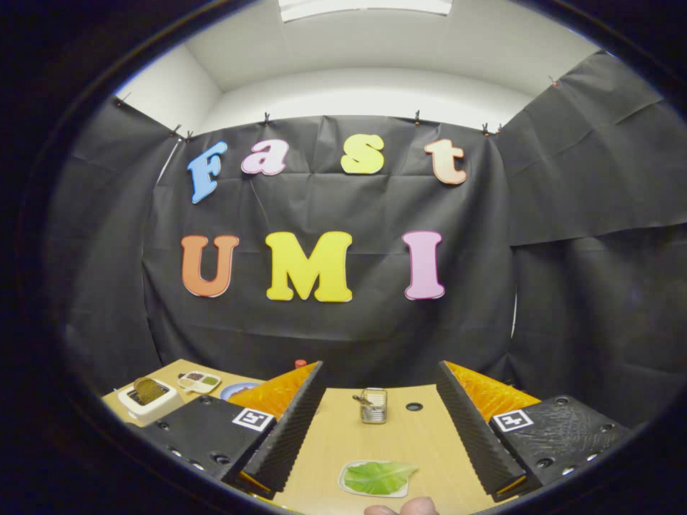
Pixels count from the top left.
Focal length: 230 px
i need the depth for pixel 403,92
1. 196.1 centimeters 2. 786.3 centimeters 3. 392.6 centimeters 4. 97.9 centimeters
4
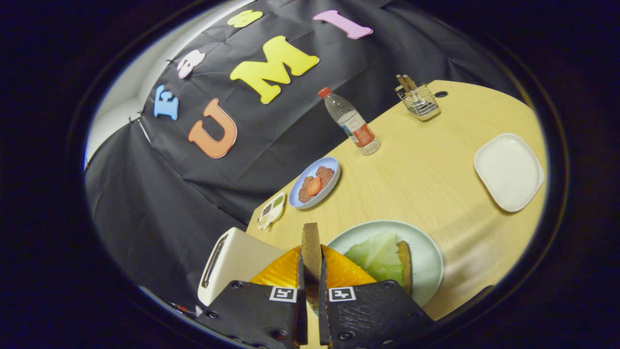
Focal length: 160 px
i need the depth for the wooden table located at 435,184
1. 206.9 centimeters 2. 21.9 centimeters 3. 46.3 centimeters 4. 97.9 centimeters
2
